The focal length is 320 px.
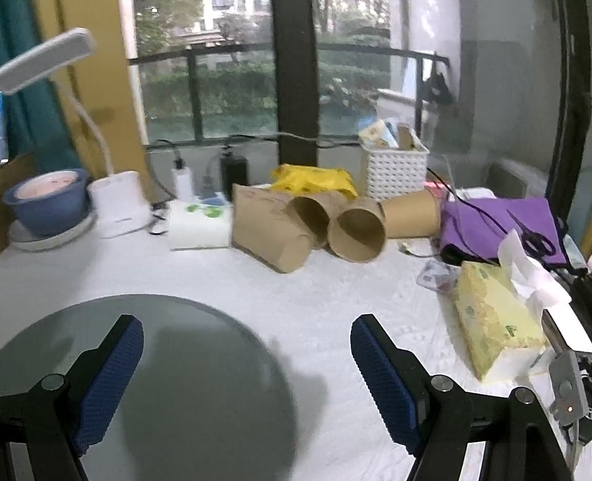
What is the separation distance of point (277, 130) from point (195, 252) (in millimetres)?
331

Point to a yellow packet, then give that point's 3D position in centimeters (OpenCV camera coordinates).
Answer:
(316, 180), at (3.2, -9.2, 48.0)

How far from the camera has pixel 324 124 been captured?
606mm

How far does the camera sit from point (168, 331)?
0.284m

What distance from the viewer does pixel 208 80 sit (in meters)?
0.548

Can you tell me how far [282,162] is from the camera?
0.592m

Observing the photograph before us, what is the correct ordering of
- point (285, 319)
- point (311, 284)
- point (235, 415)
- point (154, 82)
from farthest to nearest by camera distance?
point (154, 82), point (311, 284), point (285, 319), point (235, 415)

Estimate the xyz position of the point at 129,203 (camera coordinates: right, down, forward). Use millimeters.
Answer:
(-275, -62, 476)

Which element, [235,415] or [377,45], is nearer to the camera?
[235,415]

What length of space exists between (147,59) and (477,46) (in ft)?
2.427

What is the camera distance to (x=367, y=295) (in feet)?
1.115

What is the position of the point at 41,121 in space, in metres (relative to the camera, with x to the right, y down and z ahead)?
(-0.444, -0.214, 0.400)

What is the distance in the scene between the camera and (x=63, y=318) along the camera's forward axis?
0.279m

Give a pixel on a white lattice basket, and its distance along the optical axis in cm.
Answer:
(393, 172), 44.8 cm

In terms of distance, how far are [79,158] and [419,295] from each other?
22.77 inches

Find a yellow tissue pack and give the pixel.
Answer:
[494, 321]

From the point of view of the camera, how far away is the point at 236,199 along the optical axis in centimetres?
42.2

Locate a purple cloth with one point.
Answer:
(504, 223)

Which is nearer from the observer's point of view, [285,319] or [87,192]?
[285,319]

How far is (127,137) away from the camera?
1.493ft

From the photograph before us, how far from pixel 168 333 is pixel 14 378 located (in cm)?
17.3

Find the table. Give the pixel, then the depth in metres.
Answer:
(354, 307), 0.326 metres
